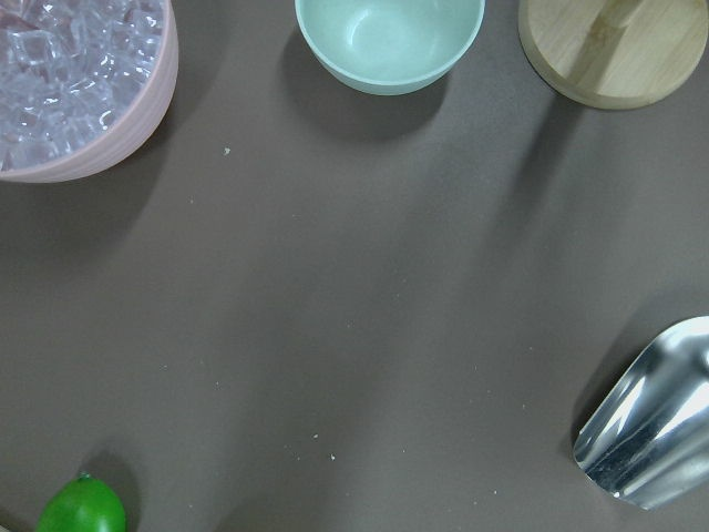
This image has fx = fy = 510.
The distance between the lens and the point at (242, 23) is 42.4 cm.
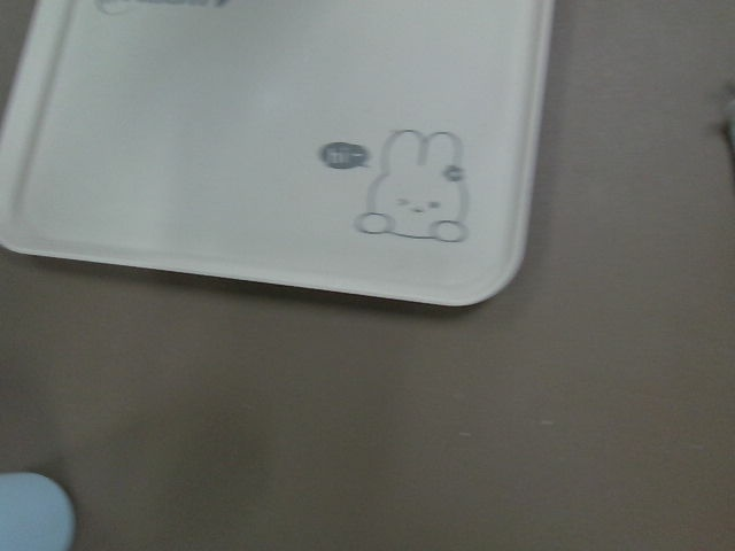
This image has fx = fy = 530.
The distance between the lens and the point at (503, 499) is 27.0 cm.
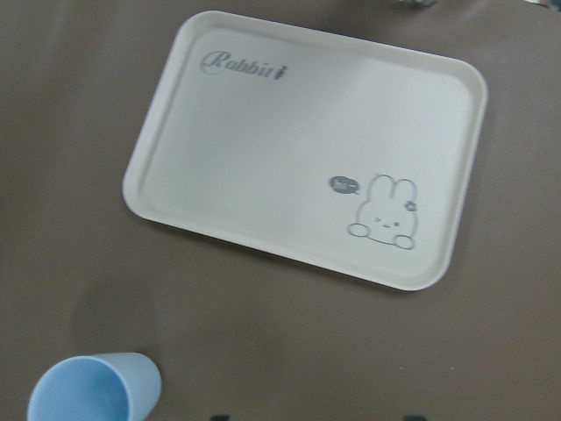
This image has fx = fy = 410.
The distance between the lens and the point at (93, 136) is 41.3 cm.
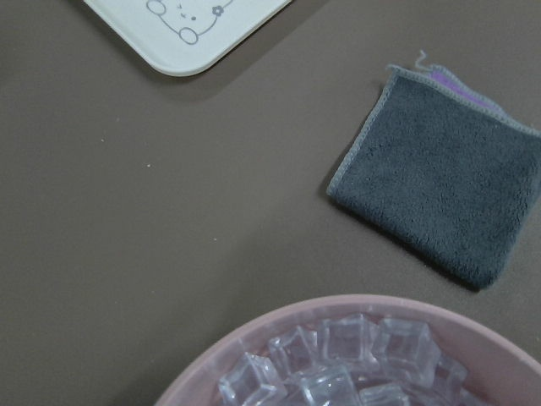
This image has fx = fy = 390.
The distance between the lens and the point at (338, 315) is 17.7 cm.
